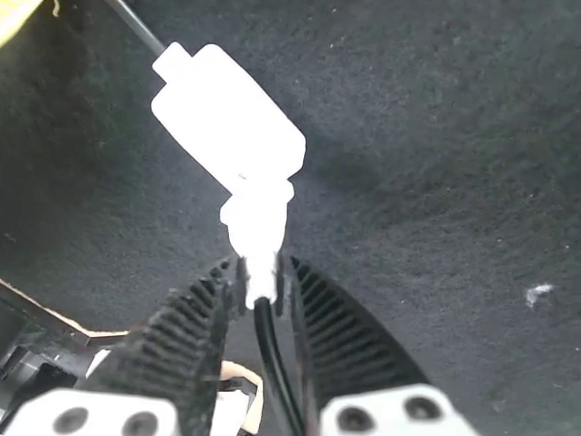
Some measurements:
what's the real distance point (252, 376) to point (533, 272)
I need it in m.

approximately 0.162m

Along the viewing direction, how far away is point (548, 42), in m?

approximately 0.129m

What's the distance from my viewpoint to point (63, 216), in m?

approximately 0.194m

